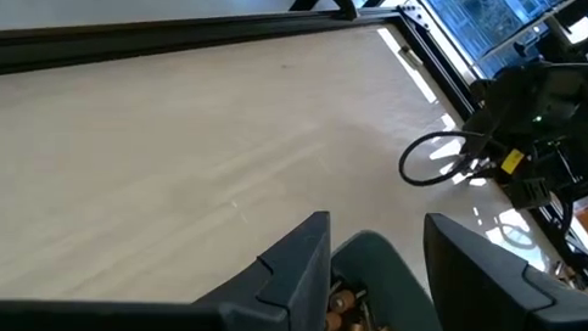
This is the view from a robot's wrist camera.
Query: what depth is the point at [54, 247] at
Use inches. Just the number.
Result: 9.5
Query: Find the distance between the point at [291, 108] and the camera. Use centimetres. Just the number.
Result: 41.2
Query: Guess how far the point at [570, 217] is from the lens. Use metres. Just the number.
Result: 0.602
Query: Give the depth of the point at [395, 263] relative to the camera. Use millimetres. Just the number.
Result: 308
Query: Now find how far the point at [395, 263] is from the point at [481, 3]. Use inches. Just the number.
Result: 131.7
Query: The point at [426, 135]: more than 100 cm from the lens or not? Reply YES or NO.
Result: NO
